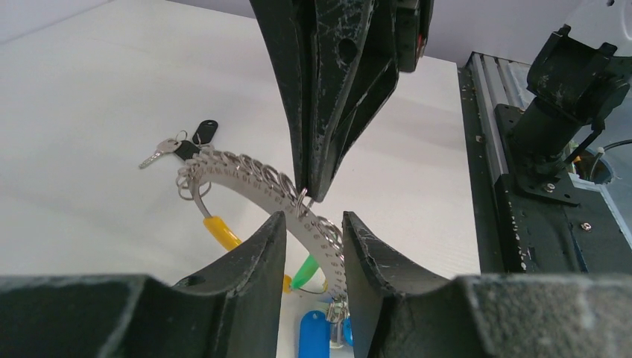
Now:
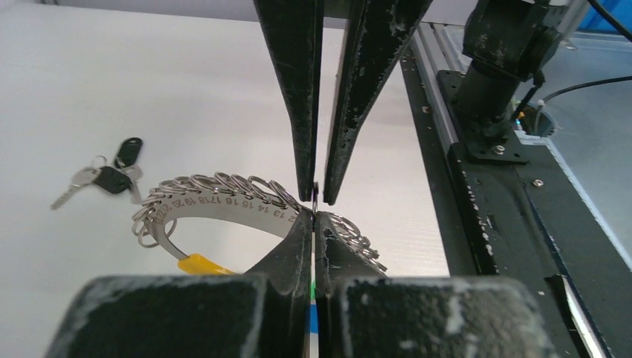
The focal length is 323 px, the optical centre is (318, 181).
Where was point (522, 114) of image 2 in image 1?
[578, 158]
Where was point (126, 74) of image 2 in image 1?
[209, 64]
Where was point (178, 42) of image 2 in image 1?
[257, 43]
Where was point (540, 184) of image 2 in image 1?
[588, 228]
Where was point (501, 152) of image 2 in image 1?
[551, 190]
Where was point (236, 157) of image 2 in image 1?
hidden
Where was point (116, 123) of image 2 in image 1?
[197, 105]
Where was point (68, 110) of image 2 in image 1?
[159, 88]
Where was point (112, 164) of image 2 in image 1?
[191, 139]
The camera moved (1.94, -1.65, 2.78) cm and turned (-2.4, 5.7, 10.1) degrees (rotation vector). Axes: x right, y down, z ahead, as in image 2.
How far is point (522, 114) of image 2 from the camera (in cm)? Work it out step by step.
In image 1: (578, 158)
Lens distortion: small
With the camera's turn undone = (578, 158) rotated by (2.4, -5.7, -10.1) degrees = (522, 107)
Shift in y = 107 - 114 = -7 px, too small to triangulate
Depth by eye ~ 44.1 cm
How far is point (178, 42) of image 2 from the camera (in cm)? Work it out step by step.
In image 1: (257, 43)
Lens distortion: small
With the camera's turn undone = (257, 43) rotated by (2.4, -5.7, -10.1) degrees = (196, 39)
Shift in x = 196 - 178 = 18 px
Pixels from centre = 196 - 318 = -122 px
Depth = (focal length * move right - pixels from centre * move ahead) / shift = (323 * 1.94 - (-122) * 2.78) / 18 = (626.62 - (-339.16)) / 18 = 965.78 / 18 = 53.7 cm
